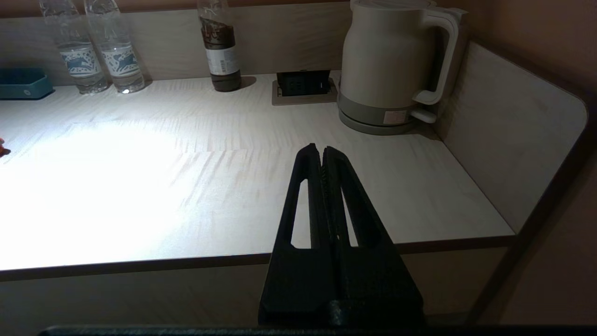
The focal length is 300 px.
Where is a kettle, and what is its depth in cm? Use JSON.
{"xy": [388, 50], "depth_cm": 42.0}
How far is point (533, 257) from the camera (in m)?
0.333
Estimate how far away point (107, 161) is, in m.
0.466
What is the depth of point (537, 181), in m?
0.303
